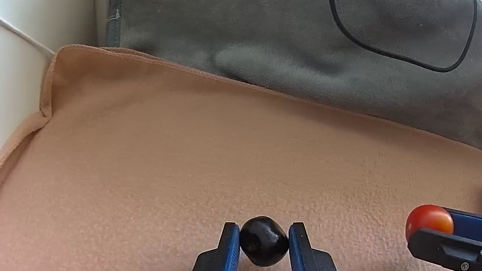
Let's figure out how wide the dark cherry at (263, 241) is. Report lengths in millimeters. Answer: Approx. 21 millimeters
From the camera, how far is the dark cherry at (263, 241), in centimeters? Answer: Approx. 11.6 centimeters
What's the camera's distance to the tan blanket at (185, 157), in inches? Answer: Approx. 6.9 inches
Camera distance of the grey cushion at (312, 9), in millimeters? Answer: Approx. 184 millimeters
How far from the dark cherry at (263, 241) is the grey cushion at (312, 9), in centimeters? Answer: Approx. 18.0 centimeters
